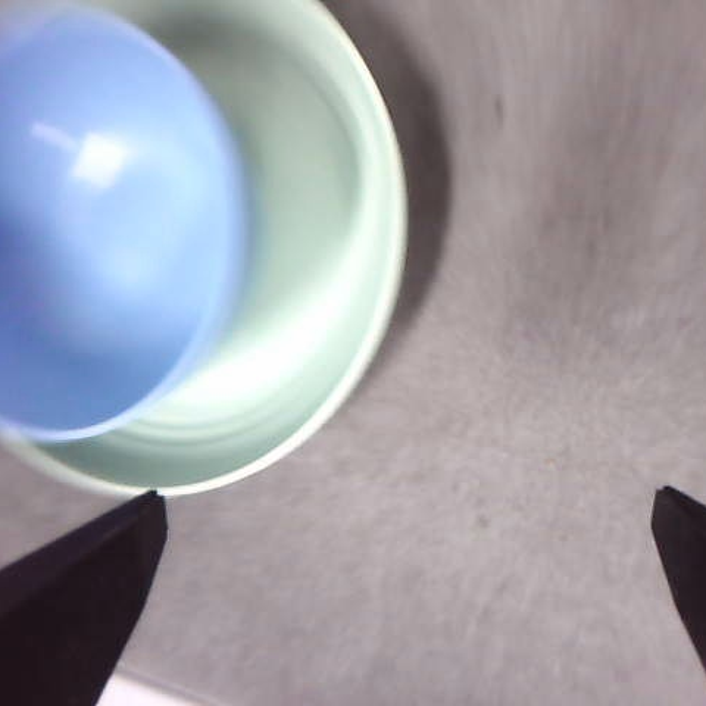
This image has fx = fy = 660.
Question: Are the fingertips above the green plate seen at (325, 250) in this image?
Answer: no

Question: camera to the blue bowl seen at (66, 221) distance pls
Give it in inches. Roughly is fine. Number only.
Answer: 11

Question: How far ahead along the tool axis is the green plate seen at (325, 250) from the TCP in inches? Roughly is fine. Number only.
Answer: 6

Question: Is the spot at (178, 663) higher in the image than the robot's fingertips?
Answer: no

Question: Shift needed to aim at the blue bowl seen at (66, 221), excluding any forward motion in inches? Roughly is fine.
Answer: left: 6, then up: 1

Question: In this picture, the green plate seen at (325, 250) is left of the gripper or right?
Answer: left

